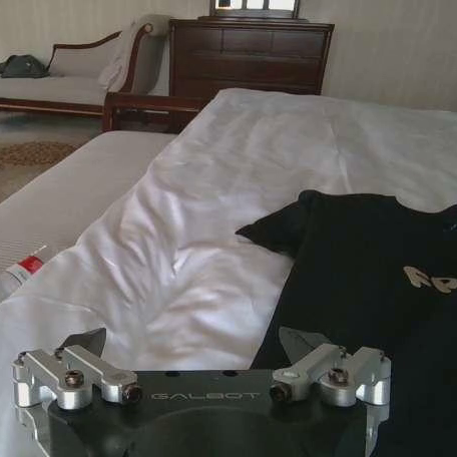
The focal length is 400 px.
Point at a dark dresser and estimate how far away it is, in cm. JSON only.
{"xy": [217, 54], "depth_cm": 290.3}
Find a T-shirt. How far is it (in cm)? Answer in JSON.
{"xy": [392, 278], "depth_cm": 47.9}
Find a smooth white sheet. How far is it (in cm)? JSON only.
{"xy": [182, 293], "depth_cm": 48.7}
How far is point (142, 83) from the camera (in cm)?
305.3
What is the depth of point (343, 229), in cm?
55.8
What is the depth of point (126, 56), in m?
2.841
